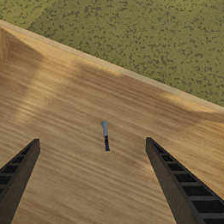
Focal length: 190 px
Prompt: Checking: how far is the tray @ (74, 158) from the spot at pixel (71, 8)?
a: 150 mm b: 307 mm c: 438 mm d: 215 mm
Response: a: 150 mm

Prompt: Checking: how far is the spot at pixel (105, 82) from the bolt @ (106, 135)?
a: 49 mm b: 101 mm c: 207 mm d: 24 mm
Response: a: 49 mm

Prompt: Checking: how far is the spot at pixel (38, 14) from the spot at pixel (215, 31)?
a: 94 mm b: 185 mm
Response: b: 185 mm

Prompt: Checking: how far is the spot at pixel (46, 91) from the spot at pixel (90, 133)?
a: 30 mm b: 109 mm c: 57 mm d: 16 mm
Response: c: 57 mm

